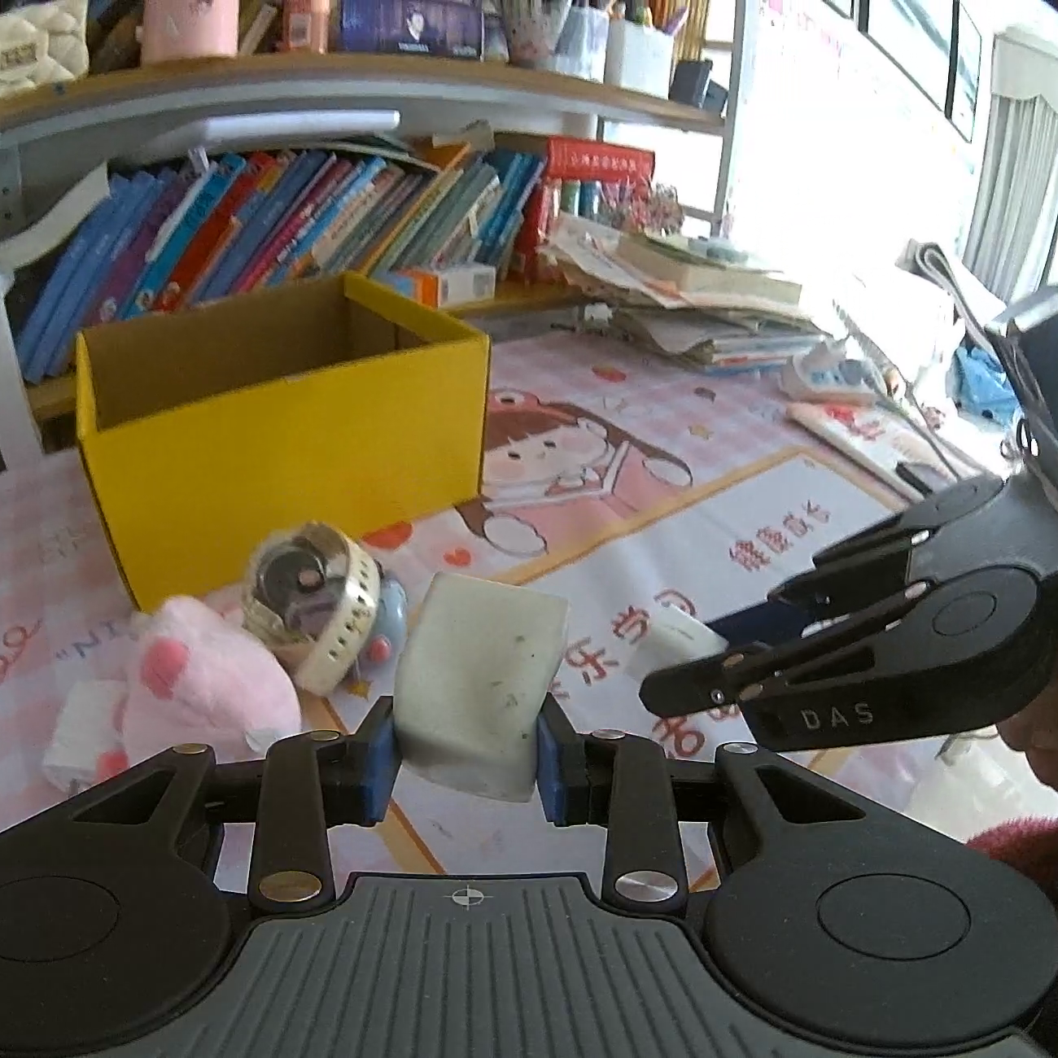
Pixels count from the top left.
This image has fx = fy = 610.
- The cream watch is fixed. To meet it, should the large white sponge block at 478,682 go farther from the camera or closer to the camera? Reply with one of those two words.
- farther
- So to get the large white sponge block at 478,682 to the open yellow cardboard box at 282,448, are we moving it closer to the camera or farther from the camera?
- farther
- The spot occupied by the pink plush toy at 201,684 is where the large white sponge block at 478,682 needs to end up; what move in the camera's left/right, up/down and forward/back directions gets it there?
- 94 millimetres left / 14 millimetres down / 51 millimetres forward
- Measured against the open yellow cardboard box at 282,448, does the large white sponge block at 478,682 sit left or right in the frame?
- right
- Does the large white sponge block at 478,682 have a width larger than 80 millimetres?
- no
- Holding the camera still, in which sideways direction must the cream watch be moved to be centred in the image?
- right
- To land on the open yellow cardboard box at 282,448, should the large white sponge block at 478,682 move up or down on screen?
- up
